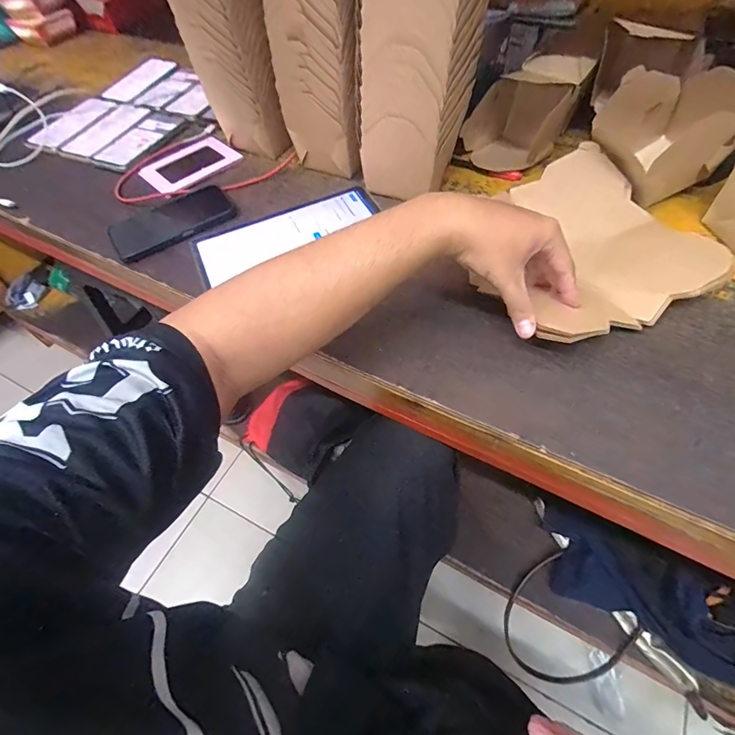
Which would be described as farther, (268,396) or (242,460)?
(242,460)

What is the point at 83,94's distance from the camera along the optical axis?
0.757 meters

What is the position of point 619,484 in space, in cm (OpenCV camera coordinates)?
(21.5, 9.9, 35.0)

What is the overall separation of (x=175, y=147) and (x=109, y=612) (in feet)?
2.373

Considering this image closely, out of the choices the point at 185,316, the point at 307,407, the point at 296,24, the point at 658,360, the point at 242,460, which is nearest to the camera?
the point at 185,316

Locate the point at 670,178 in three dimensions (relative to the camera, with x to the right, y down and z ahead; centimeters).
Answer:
(36.4, -22.7, 49.2)

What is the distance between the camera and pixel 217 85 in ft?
1.930

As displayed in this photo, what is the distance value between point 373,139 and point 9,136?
652mm

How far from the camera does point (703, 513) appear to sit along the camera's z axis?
1.074ft

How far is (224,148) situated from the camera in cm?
66.9

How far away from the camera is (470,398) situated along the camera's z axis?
16.76 inches

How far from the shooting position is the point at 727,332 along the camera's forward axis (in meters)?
0.416

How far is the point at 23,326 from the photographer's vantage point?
1364mm

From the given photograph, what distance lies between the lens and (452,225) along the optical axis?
0.343 m

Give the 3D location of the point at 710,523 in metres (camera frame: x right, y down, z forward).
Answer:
(0.274, 0.124, 0.327)

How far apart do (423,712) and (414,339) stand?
0.359m

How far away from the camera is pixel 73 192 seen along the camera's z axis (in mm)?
704

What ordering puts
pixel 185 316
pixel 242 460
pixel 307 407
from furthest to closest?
pixel 242 460 > pixel 307 407 > pixel 185 316

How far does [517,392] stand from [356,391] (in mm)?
172

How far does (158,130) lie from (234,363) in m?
0.618

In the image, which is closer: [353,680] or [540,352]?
[353,680]

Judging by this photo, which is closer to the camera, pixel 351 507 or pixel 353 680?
pixel 353 680

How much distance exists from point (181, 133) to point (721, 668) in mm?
1256
